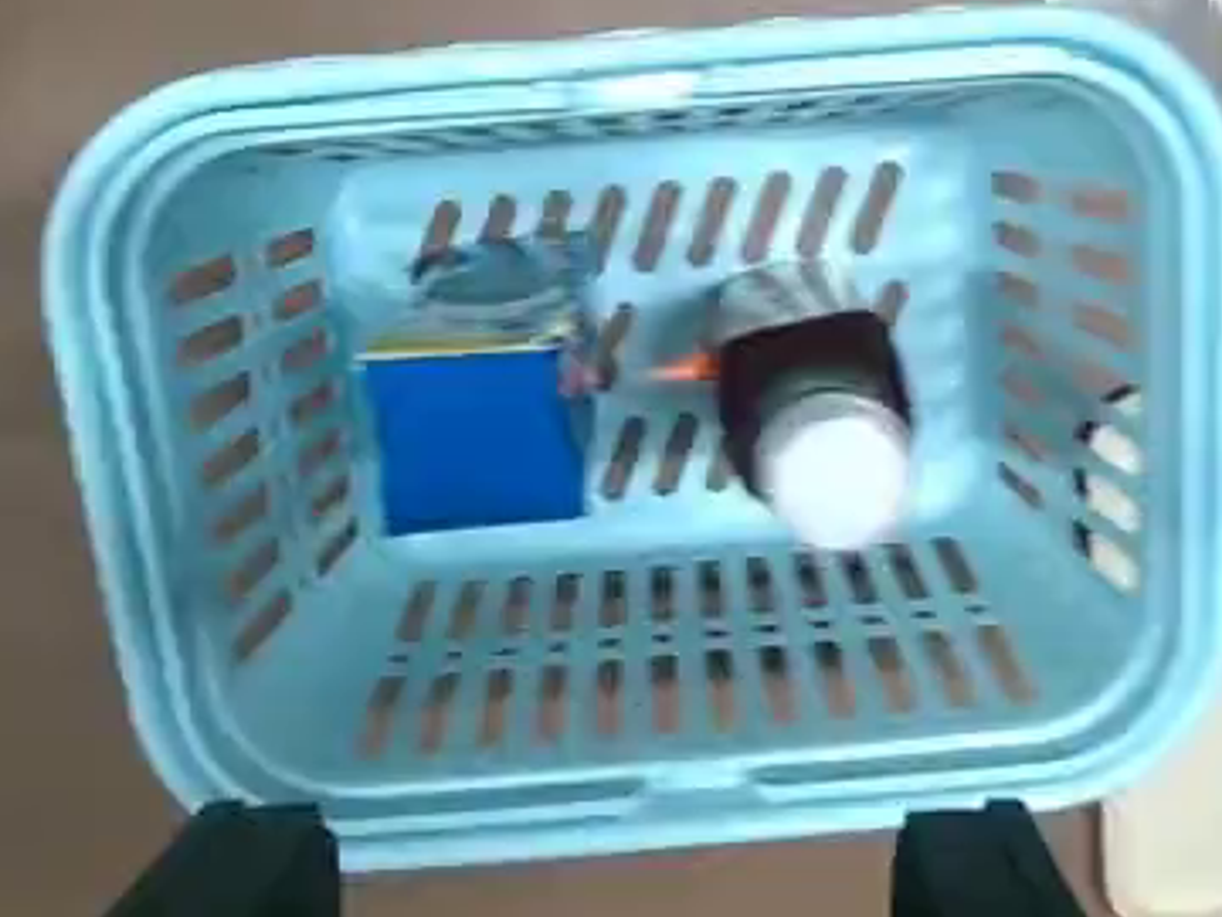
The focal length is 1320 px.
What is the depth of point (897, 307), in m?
0.533
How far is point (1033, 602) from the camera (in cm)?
46.3
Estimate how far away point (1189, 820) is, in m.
0.597
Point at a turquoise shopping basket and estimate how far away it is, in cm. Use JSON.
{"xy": [636, 677], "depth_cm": 45.0}
